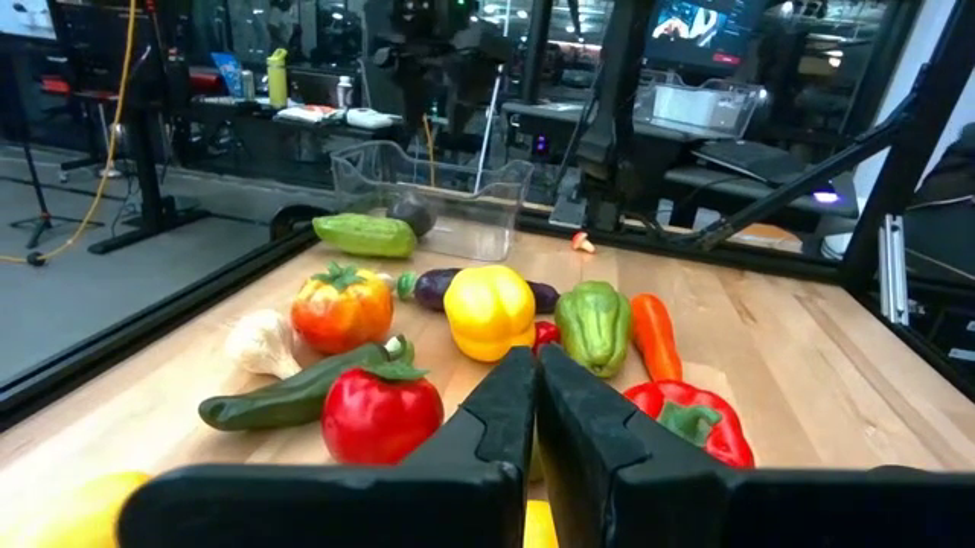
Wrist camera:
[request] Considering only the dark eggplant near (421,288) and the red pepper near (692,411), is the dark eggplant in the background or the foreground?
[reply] the background
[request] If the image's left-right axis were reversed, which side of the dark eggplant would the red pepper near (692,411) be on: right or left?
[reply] left
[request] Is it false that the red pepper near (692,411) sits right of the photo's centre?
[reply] no
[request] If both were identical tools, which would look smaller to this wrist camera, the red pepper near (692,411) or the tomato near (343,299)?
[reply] the tomato
